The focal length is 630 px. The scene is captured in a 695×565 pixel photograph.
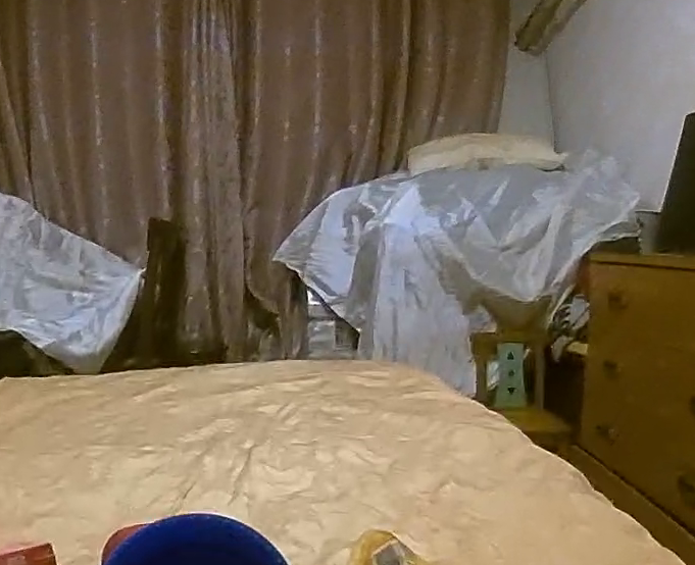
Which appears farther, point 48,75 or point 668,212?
point 48,75

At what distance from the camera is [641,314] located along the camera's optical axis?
5.025ft

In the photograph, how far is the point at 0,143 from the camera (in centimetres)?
253.7

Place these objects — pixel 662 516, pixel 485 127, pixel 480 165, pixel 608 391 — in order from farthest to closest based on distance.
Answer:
pixel 485 127 > pixel 480 165 > pixel 608 391 > pixel 662 516

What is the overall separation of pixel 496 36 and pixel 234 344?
1.967 meters

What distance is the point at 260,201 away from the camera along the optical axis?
266.9cm

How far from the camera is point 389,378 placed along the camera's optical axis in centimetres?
130.4

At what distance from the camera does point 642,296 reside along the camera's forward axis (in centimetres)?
152.9

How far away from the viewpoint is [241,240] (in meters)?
2.627

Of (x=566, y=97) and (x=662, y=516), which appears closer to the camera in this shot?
(x=662, y=516)

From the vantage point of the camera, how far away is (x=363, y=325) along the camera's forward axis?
2.195 meters

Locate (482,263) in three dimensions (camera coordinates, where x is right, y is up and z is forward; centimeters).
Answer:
(44.9, 7.6, 206.5)

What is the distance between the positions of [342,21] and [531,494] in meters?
2.521

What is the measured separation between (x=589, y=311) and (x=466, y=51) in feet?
5.134

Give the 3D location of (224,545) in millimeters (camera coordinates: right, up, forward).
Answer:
(-20, -43, 95)

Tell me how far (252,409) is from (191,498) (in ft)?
1.342

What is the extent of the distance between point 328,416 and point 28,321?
134.7 centimetres

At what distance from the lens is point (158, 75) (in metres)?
2.609

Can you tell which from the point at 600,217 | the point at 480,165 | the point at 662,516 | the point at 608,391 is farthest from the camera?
the point at 480,165

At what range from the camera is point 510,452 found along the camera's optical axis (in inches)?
31.47

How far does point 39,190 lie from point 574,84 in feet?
7.922

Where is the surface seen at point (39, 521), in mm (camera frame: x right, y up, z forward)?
(-324, -248, 569)
